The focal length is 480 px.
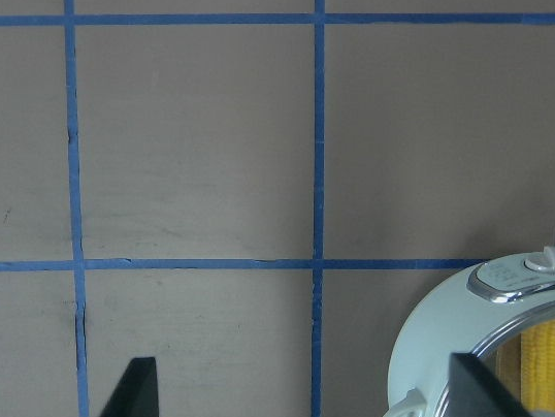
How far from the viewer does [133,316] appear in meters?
0.483

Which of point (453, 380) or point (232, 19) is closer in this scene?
point (453, 380)

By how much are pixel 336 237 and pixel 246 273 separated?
0.097 metres

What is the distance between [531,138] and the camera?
467 millimetres

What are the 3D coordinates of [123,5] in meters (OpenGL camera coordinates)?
(-0.147, 0.193, -0.443)

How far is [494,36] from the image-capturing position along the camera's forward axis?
0.454 metres

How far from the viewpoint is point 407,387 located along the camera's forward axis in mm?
396

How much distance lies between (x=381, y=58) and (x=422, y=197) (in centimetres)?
14.1

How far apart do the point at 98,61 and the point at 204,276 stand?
233 millimetres

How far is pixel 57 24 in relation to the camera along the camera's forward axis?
1.457 ft

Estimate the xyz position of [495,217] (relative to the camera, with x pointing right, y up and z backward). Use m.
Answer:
(0.215, -0.008, -0.477)

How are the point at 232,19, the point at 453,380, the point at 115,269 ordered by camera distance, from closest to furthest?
the point at 453,380 → the point at 232,19 → the point at 115,269

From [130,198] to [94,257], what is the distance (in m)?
0.070

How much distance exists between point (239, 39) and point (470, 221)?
28.7 centimetres

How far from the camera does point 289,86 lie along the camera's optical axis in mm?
456

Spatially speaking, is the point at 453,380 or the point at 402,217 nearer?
the point at 453,380

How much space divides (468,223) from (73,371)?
0.426 m

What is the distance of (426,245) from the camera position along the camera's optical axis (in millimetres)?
479

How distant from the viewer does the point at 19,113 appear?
1.491 feet

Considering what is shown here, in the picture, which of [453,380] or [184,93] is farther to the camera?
[184,93]

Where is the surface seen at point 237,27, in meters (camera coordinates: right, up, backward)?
(-0.038, 0.172, -0.448)

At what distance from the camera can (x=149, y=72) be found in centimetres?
45.2

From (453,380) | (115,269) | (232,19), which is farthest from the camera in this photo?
(115,269)
